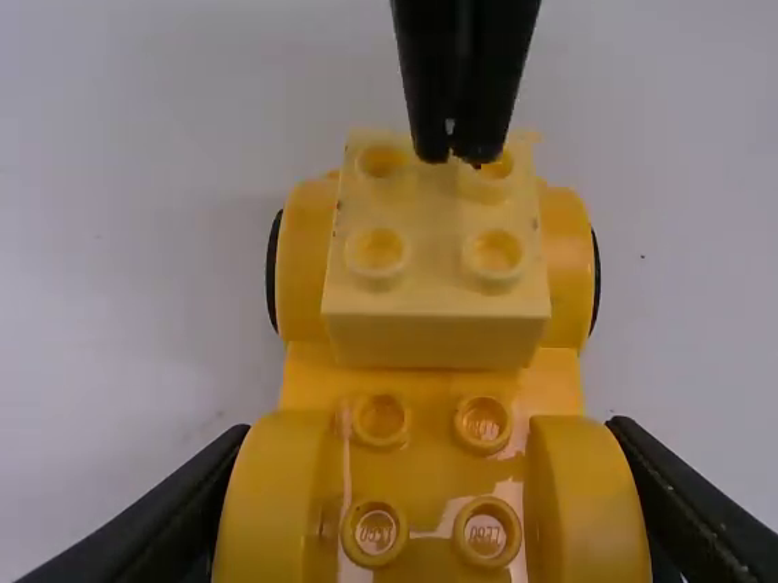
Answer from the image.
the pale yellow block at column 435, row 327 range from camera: 8 centimetres.
